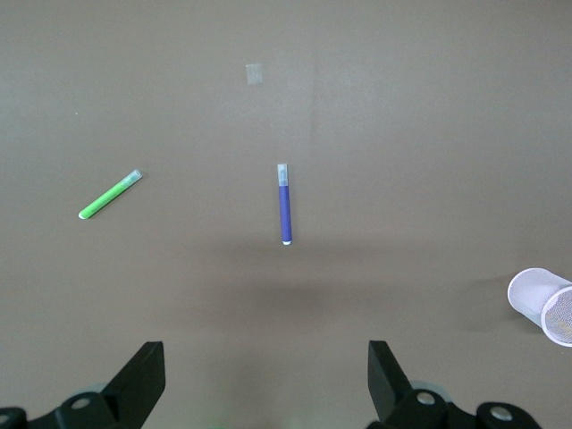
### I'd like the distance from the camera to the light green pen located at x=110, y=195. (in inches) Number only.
23.2

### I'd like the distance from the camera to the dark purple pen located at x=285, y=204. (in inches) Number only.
22.3

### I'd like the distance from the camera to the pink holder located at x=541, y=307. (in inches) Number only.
19.0

